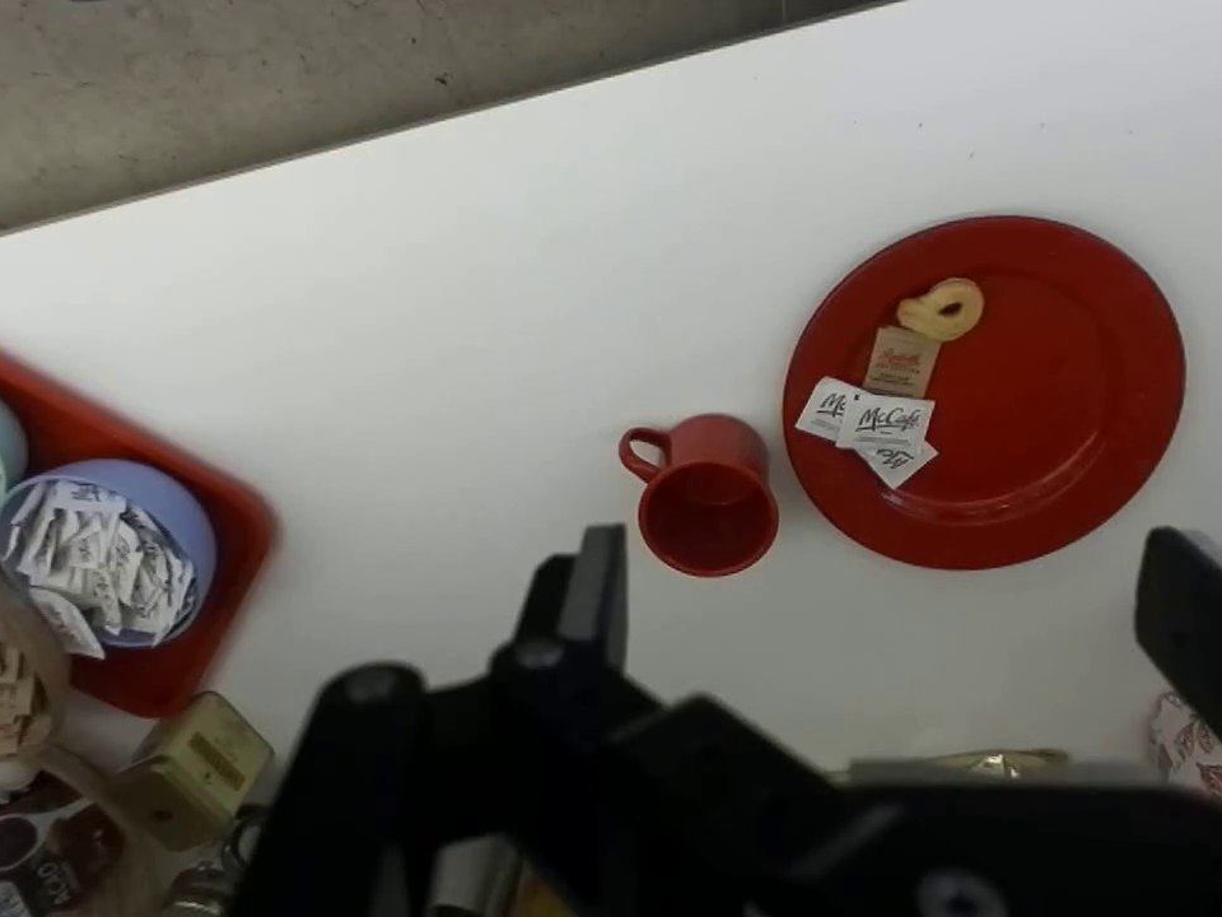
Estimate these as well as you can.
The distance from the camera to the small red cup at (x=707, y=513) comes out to 68.2 cm.
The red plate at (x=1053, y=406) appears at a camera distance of 63.3 cm.
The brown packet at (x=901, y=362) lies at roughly 62.3 cm from the camera.
